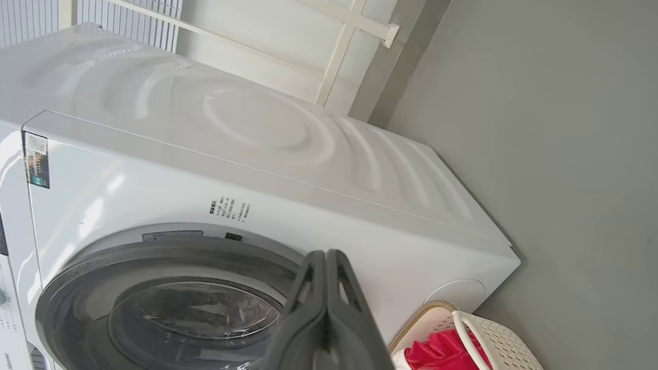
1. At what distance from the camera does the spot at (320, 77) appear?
1254 millimetres
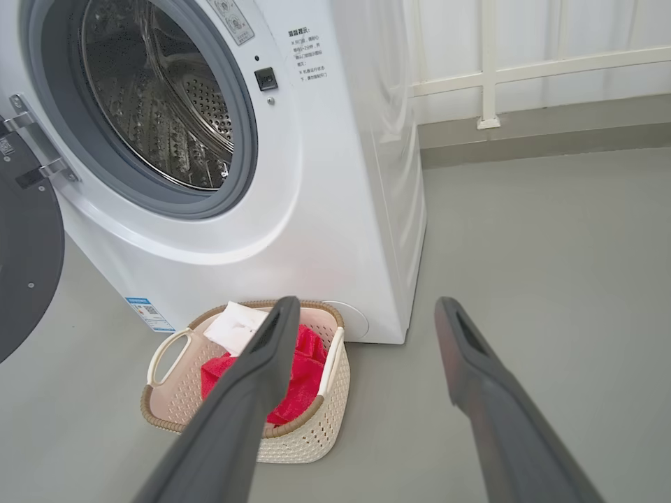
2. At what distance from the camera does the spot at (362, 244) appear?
471 millimetres
